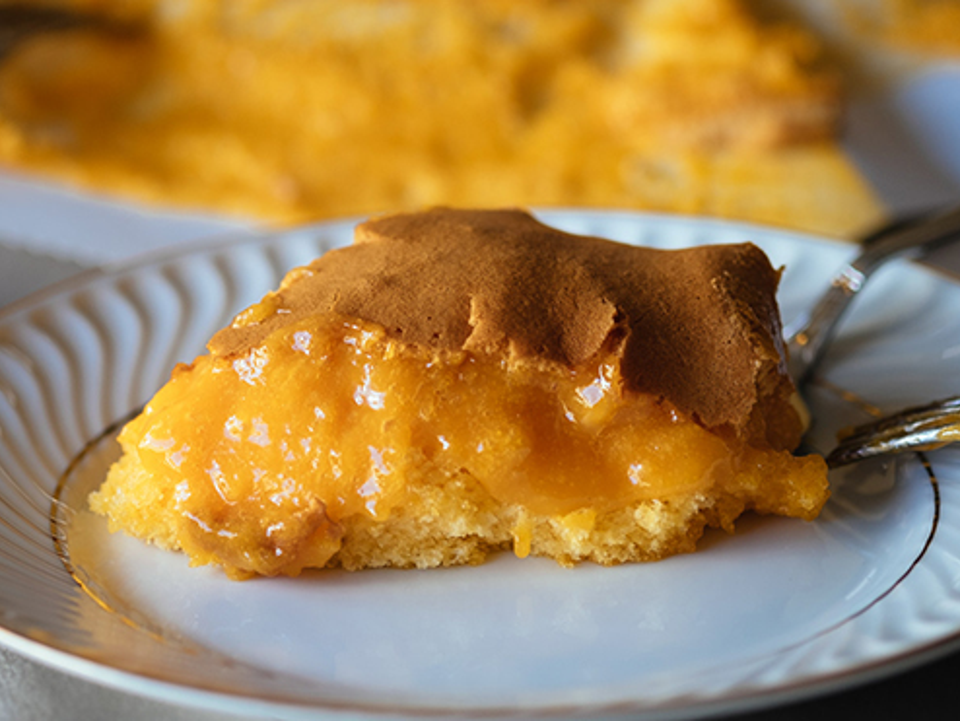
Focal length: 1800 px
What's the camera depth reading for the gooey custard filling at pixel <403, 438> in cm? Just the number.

26.3

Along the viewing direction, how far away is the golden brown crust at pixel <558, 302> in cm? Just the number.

26.8

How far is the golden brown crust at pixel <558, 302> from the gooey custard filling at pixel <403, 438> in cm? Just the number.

3.1

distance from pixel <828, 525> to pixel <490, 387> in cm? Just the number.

5.4

